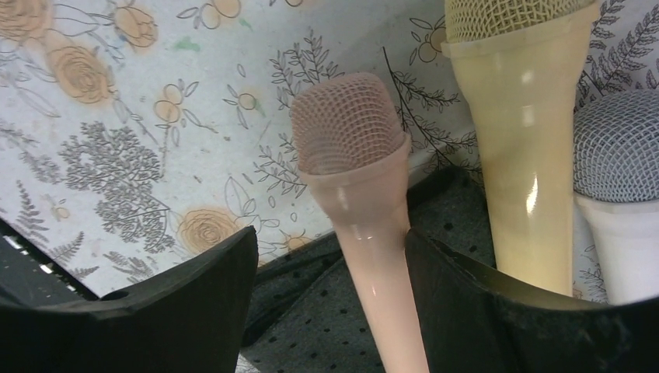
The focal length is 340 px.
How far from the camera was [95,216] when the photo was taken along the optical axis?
0.20 meters

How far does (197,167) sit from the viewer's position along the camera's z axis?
182 mm

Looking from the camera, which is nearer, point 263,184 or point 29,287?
point 263,184

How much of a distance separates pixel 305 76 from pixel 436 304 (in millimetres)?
112

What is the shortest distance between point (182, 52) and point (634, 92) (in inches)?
7.68

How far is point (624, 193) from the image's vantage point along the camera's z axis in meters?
0.13

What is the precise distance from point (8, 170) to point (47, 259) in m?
0.06

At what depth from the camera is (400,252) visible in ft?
0.47

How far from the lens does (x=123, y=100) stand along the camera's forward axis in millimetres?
166

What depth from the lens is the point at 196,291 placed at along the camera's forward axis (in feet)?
0.27

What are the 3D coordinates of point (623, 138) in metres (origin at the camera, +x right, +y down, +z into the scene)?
(0.109, -0.019, 0.124)

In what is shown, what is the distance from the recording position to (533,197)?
5.33 inches

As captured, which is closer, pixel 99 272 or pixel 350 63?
pixel 350 63

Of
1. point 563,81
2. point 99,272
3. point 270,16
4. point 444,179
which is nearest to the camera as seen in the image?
point 563,81

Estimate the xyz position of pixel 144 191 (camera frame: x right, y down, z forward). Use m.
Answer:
(-0.108, 0.001, 0.191)

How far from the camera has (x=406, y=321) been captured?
6.20 inches

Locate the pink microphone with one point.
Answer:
(350,140)

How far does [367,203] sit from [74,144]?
0.16 meters
